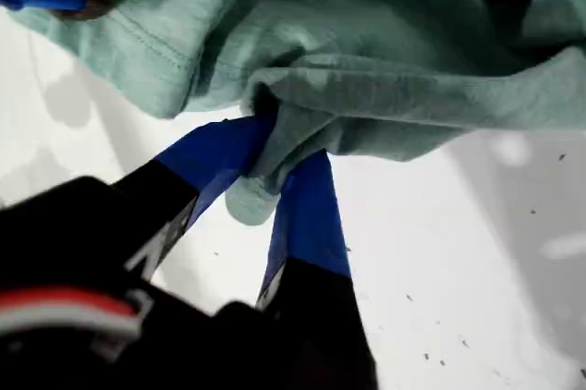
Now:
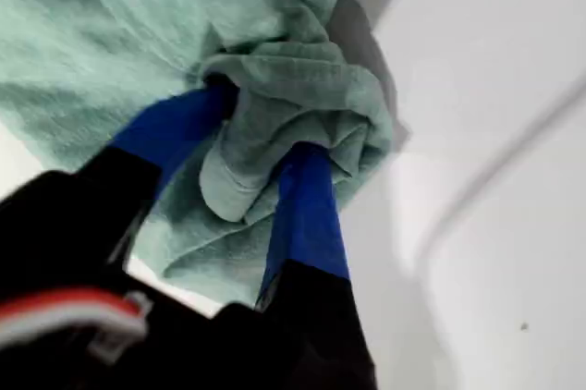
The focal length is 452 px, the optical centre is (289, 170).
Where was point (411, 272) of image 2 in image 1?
out of view
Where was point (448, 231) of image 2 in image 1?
out of view
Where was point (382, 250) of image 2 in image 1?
out of view
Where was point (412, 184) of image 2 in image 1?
out of view
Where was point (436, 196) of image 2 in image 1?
out of view
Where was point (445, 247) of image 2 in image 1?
out of view
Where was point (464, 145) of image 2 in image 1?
out of view
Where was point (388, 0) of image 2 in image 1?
out of view
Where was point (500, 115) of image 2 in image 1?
out of view
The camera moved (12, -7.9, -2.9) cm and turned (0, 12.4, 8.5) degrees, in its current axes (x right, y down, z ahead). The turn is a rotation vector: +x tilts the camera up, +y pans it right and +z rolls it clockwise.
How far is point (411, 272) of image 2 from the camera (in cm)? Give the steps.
In image 1: out of view, so can't triangulate
Depth: about 20.5 cm
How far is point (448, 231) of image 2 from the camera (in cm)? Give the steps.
In image 1: out of view, so can't triangulate
Depth: about 19.0 cm
